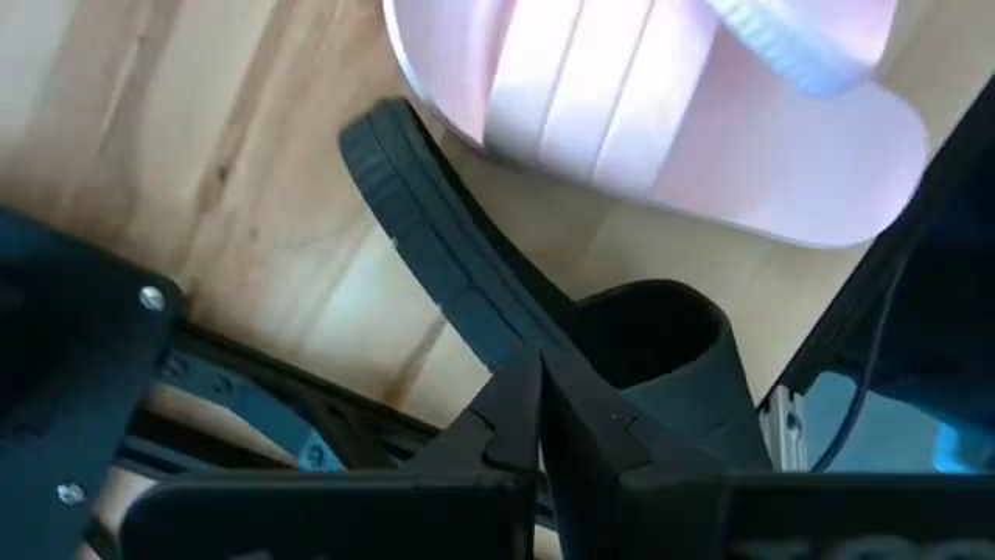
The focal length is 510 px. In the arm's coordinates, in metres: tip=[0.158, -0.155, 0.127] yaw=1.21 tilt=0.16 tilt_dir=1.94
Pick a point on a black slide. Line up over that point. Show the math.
Black slide: pixel (467, 265)
Where the gripper would land: (488, 251)
Gap right in the image ≈ -0.015 m
Gap up in the image ≈ 0.011 m (measured parallel to the ground, though from here the point appears below the landing spot)
Image right, in the arm's axes = (cos(yaw), sin(yaw)) = (cos(1.21), sin(1.21)) = (0.353, 0.936)
Image up, in the arm's axes = (-sin(yaw), cos(yaw)) = (-0.936, 0.353)
Move = gap right · image right + gap up · image up = -0.015 · (0.353, 0.936) + 0.011 · (-0.936, 0.353) = (-0.016, -0.010) m
Goal = tip + move = (0.158, -0.155) + (-0.016, -0.010) = (0.142, -0.165) m
Distance to move = √((-0.016)² + (-0.010)²) = 0.019 m
Lined up already (within 0.02 m)? 0.019 < 0.02, so yes
